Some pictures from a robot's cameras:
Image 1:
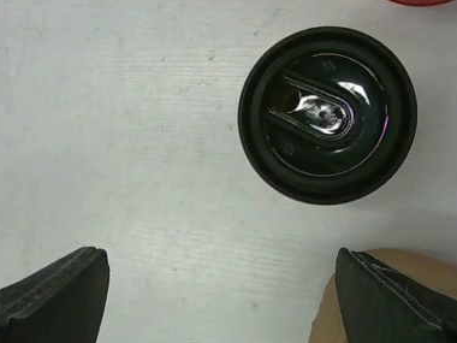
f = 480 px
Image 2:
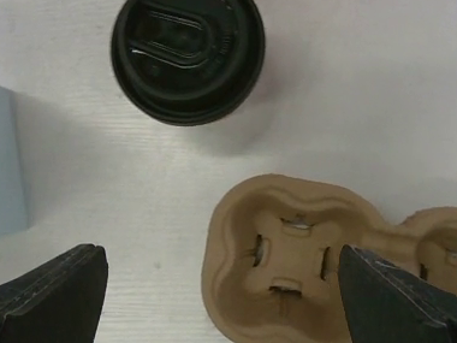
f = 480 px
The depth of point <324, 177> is 34.6 centimetres.
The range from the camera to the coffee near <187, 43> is 25.2 centimetres.
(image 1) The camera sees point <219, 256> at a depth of 35.2 centimetres.
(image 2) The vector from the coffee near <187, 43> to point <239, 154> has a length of 11.8 centimetres.
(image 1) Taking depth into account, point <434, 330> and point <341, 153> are 15.3 centimetres apart.
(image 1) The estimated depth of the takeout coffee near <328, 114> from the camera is 22.8 centimetres.
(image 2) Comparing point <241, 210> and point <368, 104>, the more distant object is point <368, 104>.
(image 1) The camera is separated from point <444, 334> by 7.6 centimetres.
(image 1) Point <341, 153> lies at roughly 22.7 centimetres from the camera.
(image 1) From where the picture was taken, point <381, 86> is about 22.2 centimetres away.
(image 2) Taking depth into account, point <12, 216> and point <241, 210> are 17.6 centimetres apart.
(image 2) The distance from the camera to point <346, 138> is 34.6 centimetres.
